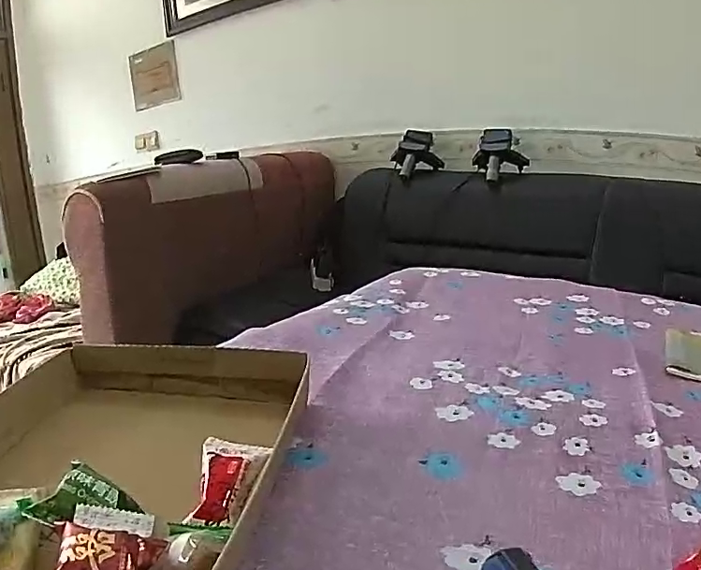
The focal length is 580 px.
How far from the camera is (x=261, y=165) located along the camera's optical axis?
1.777 metres

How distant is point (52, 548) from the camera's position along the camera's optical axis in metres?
0.240

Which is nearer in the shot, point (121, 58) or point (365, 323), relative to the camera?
point (365, 323)

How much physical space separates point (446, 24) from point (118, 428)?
70.17 inches

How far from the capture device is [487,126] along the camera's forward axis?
5.913ft

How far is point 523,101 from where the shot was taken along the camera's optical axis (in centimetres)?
172.0

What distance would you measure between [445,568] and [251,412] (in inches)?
8.00

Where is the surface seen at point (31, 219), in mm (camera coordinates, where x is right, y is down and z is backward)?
(-1907, -463, -3113)

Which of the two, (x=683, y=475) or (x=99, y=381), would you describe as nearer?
(x=683, y=475)

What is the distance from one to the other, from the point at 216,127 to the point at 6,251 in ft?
5.329

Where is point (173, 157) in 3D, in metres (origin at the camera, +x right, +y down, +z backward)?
(-0.492, -0.378, -1.576)

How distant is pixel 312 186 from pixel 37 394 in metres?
1.630

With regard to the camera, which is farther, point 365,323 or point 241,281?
point 241,281

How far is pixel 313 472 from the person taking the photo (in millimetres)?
335

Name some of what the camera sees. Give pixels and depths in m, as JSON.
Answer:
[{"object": "tabletop", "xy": [428, 406], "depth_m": 0.413}]

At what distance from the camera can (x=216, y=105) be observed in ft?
7.719

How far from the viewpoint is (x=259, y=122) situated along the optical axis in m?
2.265

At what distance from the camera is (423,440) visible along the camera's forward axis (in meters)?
0.366
